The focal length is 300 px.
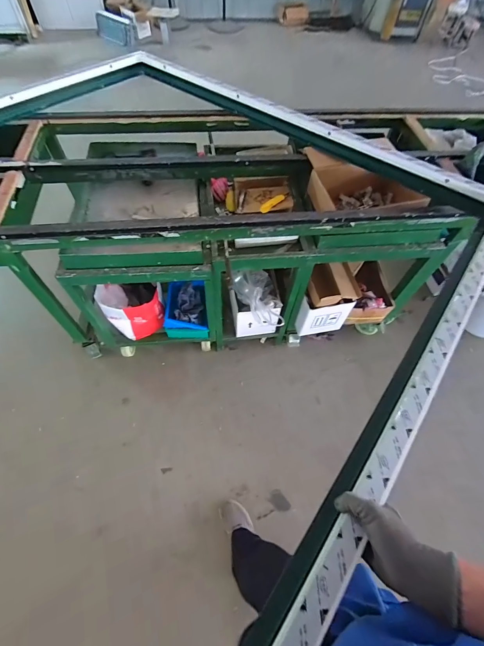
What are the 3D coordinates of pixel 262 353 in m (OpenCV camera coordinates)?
(0.112, 0.168, 1.619)

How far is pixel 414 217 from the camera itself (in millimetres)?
1013

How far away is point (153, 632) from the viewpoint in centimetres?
105.4

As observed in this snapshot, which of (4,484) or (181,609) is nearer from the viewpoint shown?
(4,484)

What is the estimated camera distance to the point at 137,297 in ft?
4.625

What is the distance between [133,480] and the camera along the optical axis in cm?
127.4

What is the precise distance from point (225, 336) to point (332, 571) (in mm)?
1295

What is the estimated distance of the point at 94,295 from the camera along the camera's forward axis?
1.266 metres

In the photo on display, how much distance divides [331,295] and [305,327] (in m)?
0.231

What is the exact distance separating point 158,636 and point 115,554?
1.009 feet

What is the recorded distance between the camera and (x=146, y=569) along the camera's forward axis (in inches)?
44.68

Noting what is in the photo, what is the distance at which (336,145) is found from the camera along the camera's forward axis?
3.868 feet

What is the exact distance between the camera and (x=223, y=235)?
1001 mm

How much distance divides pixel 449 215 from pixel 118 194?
50.05 inches

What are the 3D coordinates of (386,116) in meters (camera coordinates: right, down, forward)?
(0.718, -1.020, 1.468)

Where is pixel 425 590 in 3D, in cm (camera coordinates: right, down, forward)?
(21.3, 31.0, 34.4)

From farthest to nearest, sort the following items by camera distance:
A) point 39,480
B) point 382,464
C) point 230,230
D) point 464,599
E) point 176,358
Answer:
point 176,358, point 39,480, point 230,230, point 382,464, point 464,599

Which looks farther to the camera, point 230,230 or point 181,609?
point 181,609

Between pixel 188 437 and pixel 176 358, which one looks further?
pixel 176 358

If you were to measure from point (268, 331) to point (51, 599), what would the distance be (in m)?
1.230

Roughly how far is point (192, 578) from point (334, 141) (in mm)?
1779

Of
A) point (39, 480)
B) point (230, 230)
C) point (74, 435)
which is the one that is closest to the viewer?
point (230, 230)

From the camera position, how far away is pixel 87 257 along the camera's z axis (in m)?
0.977
